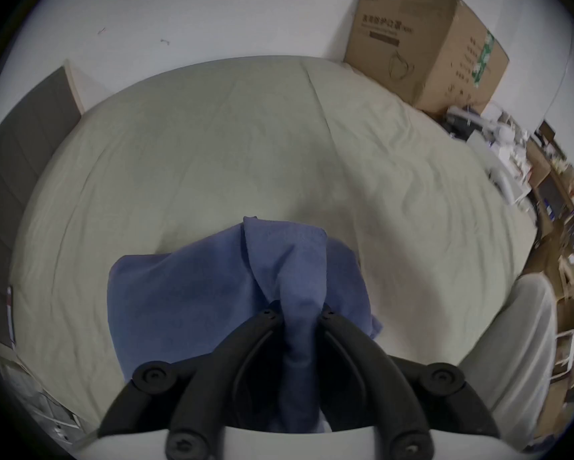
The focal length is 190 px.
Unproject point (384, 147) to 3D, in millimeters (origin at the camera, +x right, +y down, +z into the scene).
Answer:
(177, -152, 295)

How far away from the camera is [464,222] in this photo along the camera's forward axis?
9.03 inches

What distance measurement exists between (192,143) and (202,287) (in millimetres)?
237

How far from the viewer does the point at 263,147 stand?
0.27 m

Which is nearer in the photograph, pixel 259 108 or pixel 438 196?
pixel 438 196

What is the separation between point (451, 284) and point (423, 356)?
10.2 centimetres

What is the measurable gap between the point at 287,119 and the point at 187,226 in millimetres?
257

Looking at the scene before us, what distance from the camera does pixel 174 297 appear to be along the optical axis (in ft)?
0.47

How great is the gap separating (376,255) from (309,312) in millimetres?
133

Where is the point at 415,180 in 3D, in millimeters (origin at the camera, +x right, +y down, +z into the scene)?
(214, -81, 260)

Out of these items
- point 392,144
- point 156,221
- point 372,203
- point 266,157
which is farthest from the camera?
point 392,144

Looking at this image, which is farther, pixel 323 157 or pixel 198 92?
pixel 198 92

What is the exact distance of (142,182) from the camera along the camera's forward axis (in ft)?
0.73

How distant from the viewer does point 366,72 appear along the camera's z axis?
2.035 ft

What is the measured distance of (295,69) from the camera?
1.682ft

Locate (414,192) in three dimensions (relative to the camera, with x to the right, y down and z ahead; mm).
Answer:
(197, -57, 246)

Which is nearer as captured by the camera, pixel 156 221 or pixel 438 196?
pixel 156 221

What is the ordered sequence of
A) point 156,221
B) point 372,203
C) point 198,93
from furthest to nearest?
point 198,93, point 372,203, point 156,221

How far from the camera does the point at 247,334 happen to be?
0.07 m

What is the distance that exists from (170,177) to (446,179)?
0.48 meters

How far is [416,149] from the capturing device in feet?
1.02

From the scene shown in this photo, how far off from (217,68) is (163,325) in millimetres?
803

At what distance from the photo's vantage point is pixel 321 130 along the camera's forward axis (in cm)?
30.0
